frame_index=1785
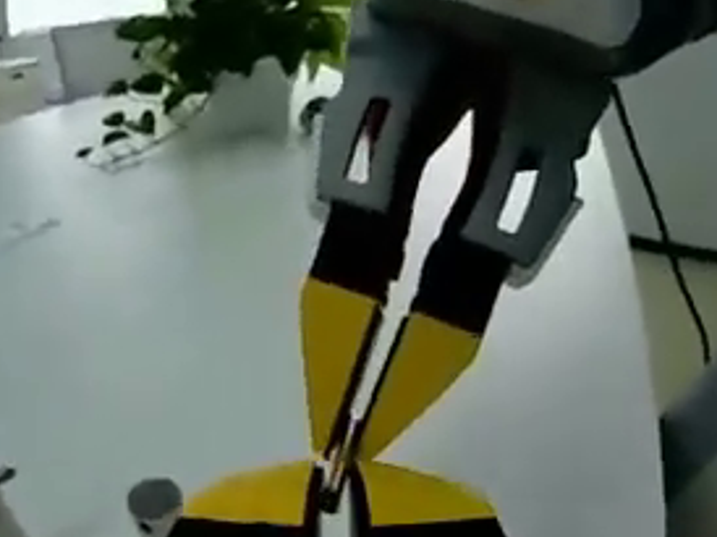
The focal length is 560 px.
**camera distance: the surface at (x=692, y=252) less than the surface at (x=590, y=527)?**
no

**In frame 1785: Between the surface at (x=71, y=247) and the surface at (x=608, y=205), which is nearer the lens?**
the surface at (x=71, y=247)

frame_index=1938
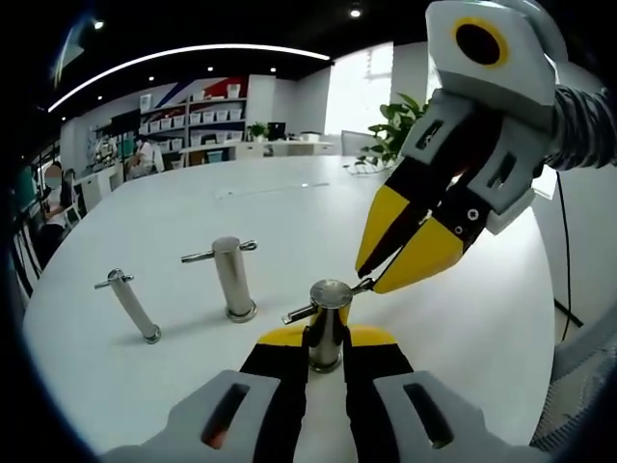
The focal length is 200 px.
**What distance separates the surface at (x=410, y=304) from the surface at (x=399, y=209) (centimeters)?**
11.6 centimetres

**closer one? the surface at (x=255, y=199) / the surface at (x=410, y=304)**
the surface at (x=410, y=304)

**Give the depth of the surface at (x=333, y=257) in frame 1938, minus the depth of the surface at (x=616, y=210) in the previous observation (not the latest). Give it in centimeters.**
-36.3 centimetres

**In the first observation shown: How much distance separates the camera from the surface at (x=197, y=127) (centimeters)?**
87.7 centimetres

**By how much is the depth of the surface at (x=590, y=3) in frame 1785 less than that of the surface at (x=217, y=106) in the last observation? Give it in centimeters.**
375.5 centimetres

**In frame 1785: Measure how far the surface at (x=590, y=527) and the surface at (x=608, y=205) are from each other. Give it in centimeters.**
47.1 centimetres

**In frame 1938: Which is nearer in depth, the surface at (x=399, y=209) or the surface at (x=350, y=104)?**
the surface at (x=399, y=209)

